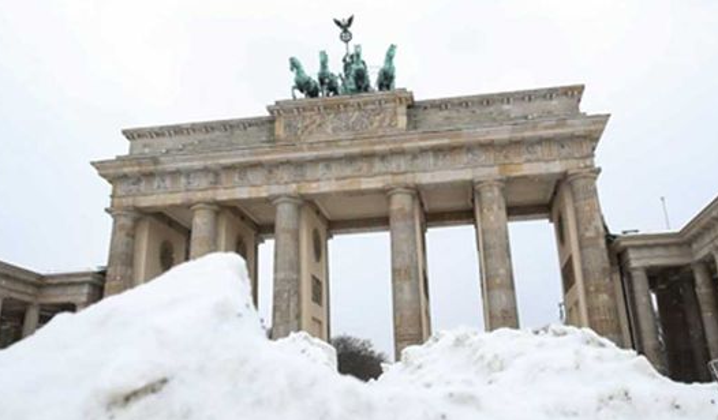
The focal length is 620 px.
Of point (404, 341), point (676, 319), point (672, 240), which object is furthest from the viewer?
point (676, 319)

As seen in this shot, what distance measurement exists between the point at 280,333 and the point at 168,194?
354 inches

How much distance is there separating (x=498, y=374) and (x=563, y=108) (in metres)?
25.5

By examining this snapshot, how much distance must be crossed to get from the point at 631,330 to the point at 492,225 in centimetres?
1349

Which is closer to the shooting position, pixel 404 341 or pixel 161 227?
pixel 404 341

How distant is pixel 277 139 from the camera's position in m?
30.2

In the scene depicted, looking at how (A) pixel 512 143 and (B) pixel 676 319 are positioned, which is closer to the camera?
(A) pixel 512 143

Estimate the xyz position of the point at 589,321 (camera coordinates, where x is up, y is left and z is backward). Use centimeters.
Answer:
(-466, -964, -2587)

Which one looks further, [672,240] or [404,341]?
[672,240]

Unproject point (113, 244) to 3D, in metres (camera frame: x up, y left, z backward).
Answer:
(-1.67, 11.79, -29.83)

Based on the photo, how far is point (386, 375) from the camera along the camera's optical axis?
27.7 ft

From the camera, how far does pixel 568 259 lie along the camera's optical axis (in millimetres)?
29471

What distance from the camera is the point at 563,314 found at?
112 feet

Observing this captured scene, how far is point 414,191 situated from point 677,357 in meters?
20.4

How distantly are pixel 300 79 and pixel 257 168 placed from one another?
6175 mm

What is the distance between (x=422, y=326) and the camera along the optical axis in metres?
27.0

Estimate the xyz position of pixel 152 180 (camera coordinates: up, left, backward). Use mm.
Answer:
(1450, 10178, -30441)

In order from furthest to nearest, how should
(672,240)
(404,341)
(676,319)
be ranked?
(676,319), (672,240), (404,341)

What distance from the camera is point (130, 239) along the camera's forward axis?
30052mm

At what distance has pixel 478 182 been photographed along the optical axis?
27699mm

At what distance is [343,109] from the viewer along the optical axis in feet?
98.6

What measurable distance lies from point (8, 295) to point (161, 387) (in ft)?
113

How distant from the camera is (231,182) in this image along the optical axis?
2968 centimetres
